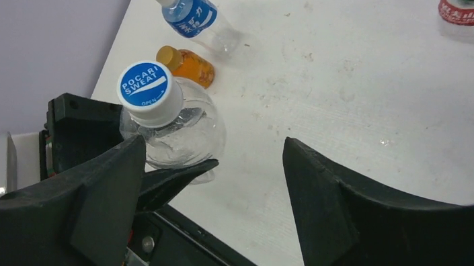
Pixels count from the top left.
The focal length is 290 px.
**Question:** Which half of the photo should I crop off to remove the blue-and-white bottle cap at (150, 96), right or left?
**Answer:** left

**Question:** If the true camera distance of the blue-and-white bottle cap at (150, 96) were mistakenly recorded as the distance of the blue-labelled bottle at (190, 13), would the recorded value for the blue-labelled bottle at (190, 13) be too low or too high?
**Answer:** too low

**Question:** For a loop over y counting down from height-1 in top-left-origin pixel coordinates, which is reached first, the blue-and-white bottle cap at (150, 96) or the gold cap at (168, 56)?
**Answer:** the blue-and-white bottle cap

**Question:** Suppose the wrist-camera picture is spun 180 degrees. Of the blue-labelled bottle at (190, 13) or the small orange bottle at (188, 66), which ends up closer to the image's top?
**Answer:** the small orange bottle

